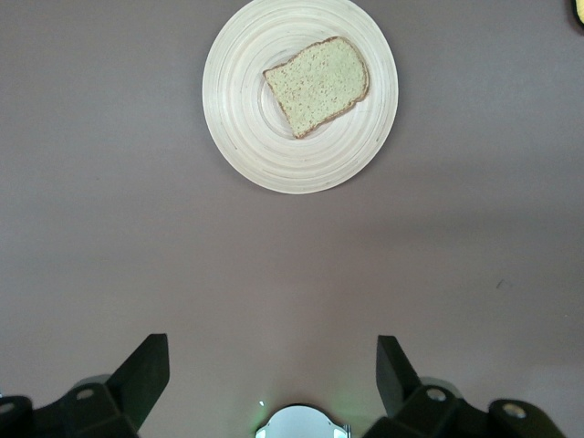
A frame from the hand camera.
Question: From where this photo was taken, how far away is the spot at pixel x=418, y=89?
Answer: about 56.6 cm

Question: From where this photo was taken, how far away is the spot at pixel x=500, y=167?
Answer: about 58.0 cm

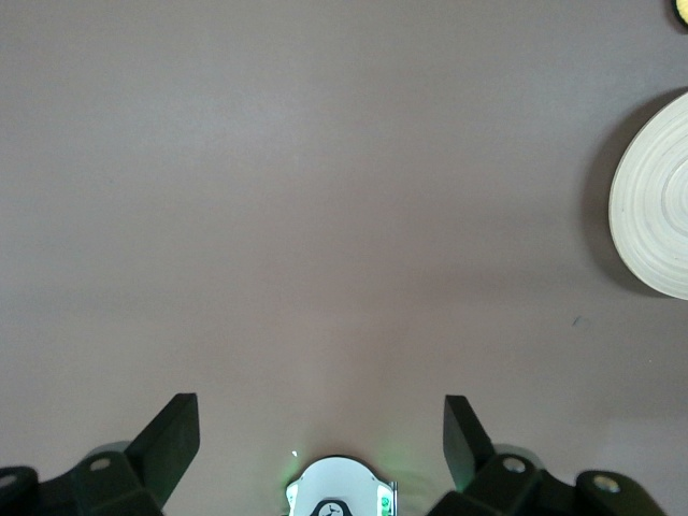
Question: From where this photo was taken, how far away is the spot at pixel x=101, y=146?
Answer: about 62.0 cm

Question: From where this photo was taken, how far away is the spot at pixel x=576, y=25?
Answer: about 54.3 cm

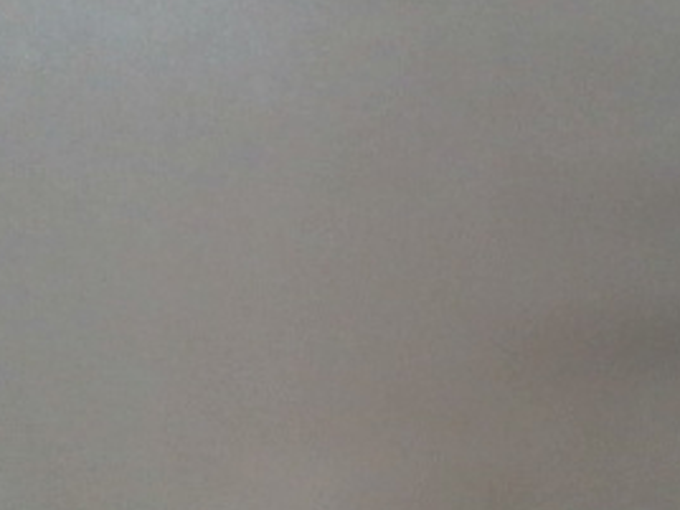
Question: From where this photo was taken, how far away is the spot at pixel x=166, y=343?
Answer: about 64.0 cm

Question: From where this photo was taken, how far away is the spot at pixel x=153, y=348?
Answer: about 64.1 cm

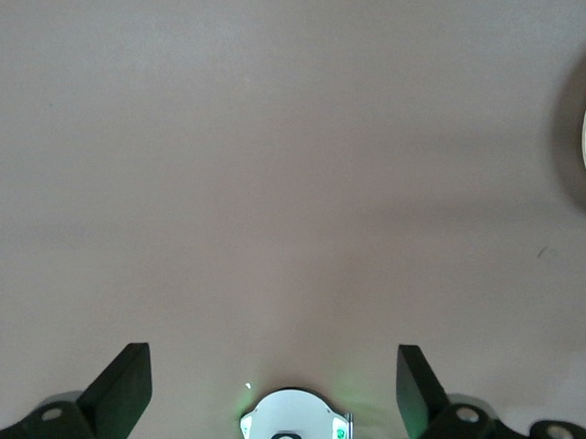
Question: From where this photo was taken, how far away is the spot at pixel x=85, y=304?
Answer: about 70.0 cm

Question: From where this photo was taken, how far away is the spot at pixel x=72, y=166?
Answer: about 62.5 cm

